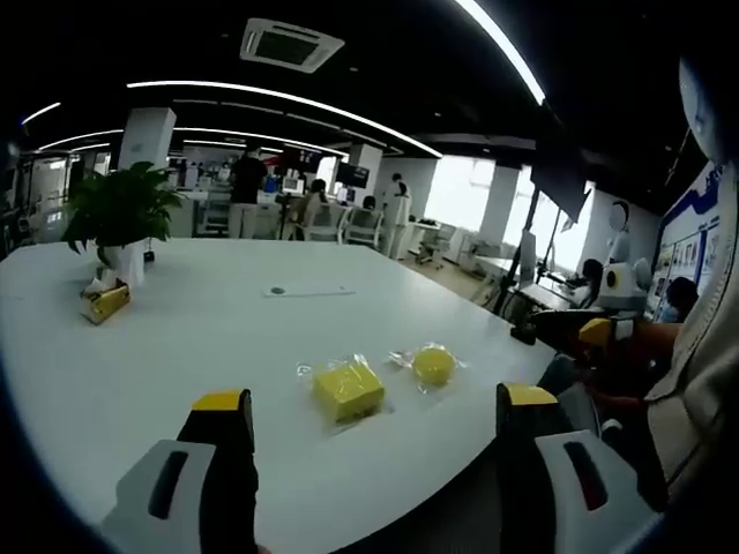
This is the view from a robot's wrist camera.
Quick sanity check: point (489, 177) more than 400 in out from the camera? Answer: No.
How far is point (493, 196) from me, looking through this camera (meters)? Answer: 4.762 m.
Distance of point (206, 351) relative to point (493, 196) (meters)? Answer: 5.640 m.
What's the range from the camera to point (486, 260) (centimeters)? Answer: 234.8 cm.
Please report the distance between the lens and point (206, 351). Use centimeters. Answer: 34.9 cm.
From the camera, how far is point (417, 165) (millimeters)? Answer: 6117 mm.
